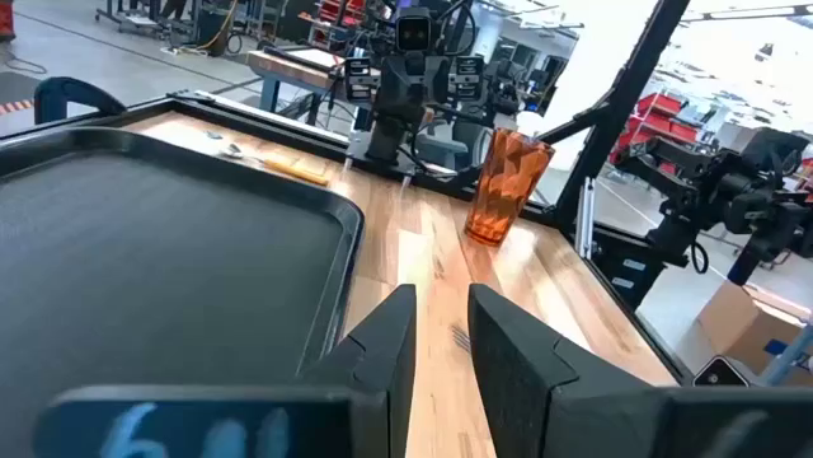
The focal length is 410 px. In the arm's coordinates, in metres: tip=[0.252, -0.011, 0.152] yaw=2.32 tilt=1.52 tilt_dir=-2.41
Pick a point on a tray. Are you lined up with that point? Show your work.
Tray: at (179, 255)
Going straight down, the gripper lands: below the image
Offset right in the image ≈ -0.175 m
Offset up in the image ≈ 0.233 m
Image right, in the arm's axes = (cos(yaw), sin(yaw)) = (cos(2.32), sin(2.32)) = (-0.681, 0.732)
Image up, in the arm's axes = (-sin(yaw), cos(yaw)) = (-0.732, -0.681)
Move = offset right × image right + offset up × image up = -0.175 × (-0.681, 0.732) + 0.233 × (-0.732, -0.681) = (-0.051, -0.287) m
New position = tip + move = (0.252, -0.011) + (-0.051, -0.287) = (0.201, -0.298) m
Distance to move = √((-0.051)² + (-0.287)²) = 0.291 m
Lined up (within 0.02 m)? 0.291 ≥ 0.02, so no
